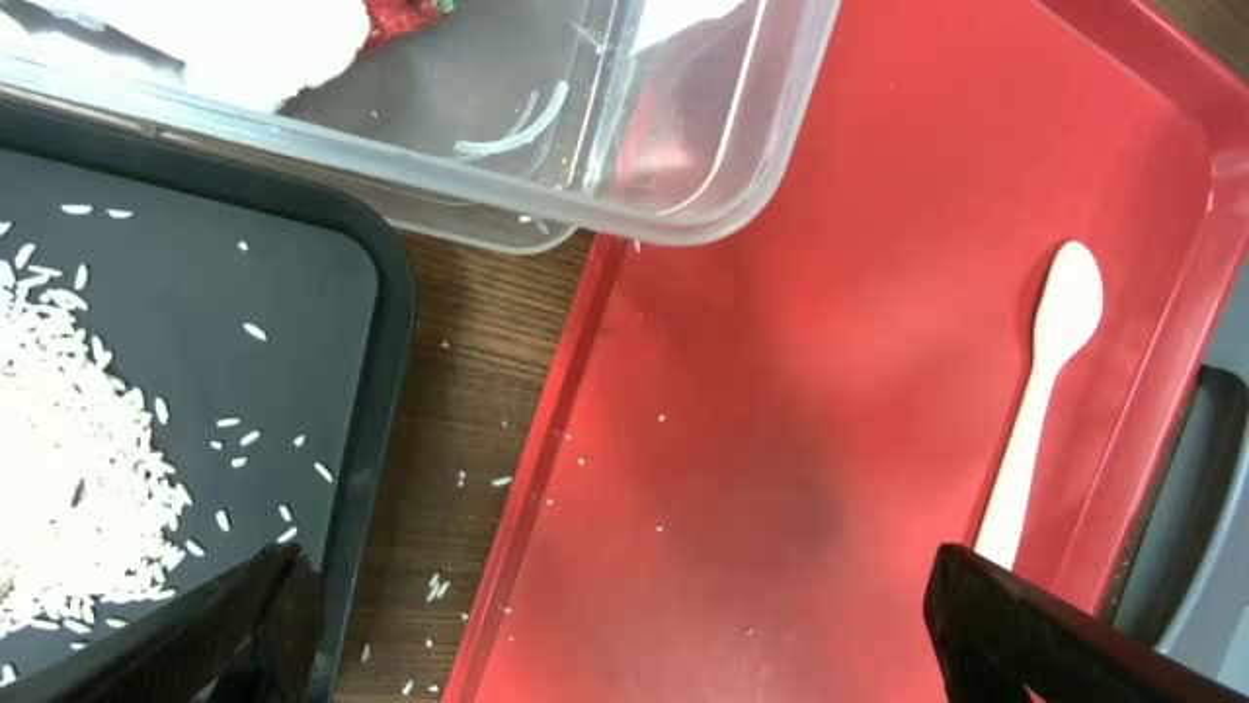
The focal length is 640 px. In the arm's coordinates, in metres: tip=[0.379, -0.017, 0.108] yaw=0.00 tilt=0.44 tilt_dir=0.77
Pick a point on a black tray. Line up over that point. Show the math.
Black tray: at (315, 284)
Spot straight below the gripper: (506, 401)
Error right in the picture ≈ -0.054 m
Error up in the picture ≈ 0.039 m
Picture right, in the arm's axes = (cos(yaw), sin(yaw)) = (cos(0.00), sin(0.00)) = (1.000, 0.000)
Picture up, in the arm's axes = (-sin(yaw), cos(yaw)) = (0.000, 1.000)
Move = error right × picture right + error up × picture up = -0.054 × (1.000, 0.000) + 0.039 × (0.000, 1.000) = (-0.054, 0.039) m
New position = tip + move = (0.379, -0.017) + (-0.054, 0.039) = (0.325, 0.022) m
Distance to move = √((-0.054)² + 0.039²) = 0.067 m
Lined up before moving (within 0.02 m)? 0.067 ≥ 0.02, so no
